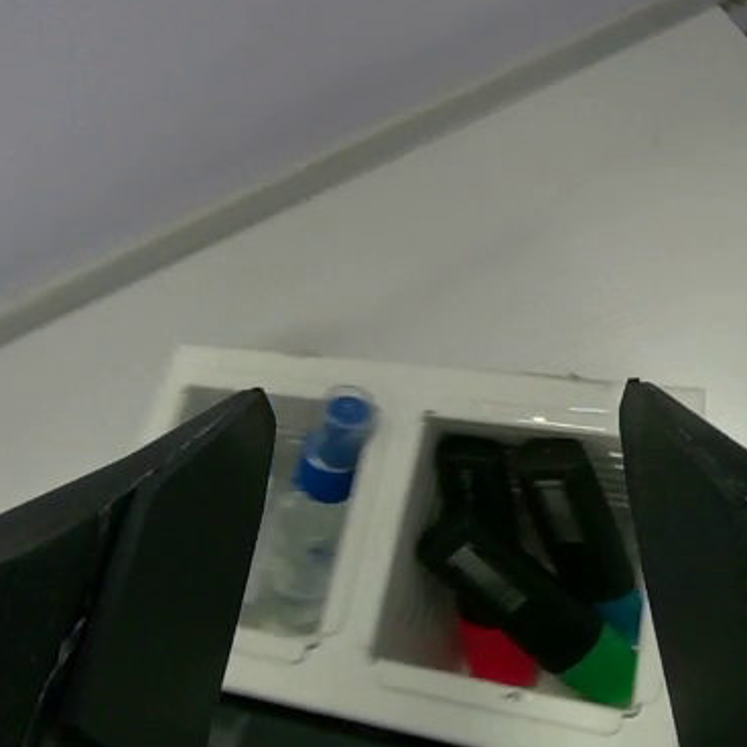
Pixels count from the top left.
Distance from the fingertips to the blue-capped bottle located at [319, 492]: 0.133 m.
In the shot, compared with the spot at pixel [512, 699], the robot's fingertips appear higher.
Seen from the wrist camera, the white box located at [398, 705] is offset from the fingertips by 0.015 m to the left.
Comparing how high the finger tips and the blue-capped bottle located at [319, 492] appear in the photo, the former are higher.
